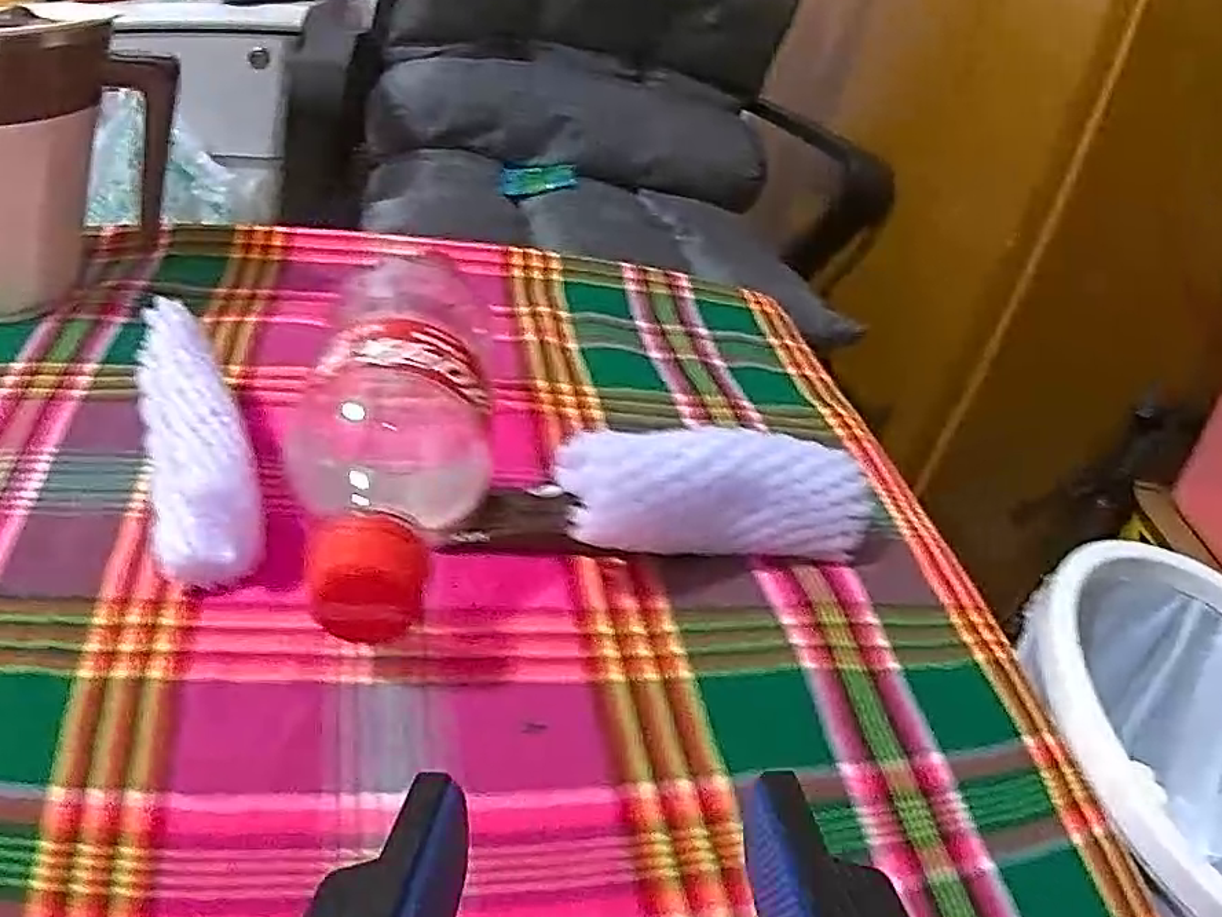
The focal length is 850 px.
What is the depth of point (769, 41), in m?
0.767
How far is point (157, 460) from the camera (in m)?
0.221
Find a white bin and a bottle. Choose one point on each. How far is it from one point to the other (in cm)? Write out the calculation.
White bin: at (1175, 689), depth ≈ 39.4 cm
Bottle: at (388, 434), depth ≈ 22.1 cm
Gap in the image plane ≈ 38.7 cm
Depth gap = 39.4 - 22.1 = 17.3 cm
Total distance = sqrt(gap in the image plane^2 + depth gap^2) = sqrt(38.7^2 + 17.3^2) = 42.4 cm
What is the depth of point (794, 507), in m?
0.281
